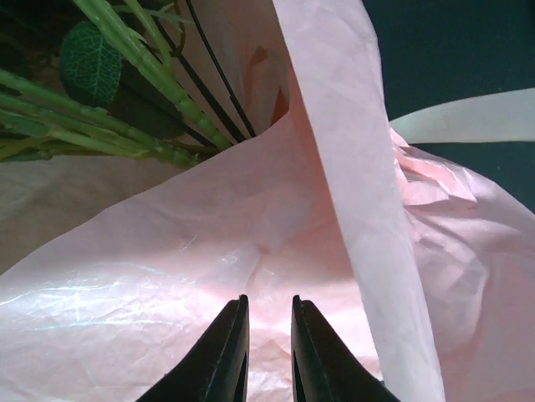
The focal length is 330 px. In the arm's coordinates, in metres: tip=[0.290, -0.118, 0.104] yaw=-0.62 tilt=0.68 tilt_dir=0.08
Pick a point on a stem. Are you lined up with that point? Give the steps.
Stem: pixel (249, 127)
Spot straight below the gripper: (189, 267)
Error right in the picture ≈ 0.040 m
Error up in the picture ≈ 0.074 m
Picture right, in the arm's axes = (cos(yaw), sin(yaw)) = (cos(-0.62), sin(-0.62)) = (0.814, -0.581)
Picture up, in the arm's axes = (-sin(yaw), cos(yaw)) = (0.581, 0.814)
Move = error right × picture right + error up × picture up = 0.040 × (0.814, -0.581) + 0.074 × (0.581, 0.814) = (0.076, 0.037) m
Goal = tip + move = (0.290, -0.118) + (0.076, 0.037) = (0.366, -0.081) m
Distance to move = √(0.076² + 0.037²) = 0.085 m
Lined up (within 0.02 m)? 0.085 ≥ 0.02, so no
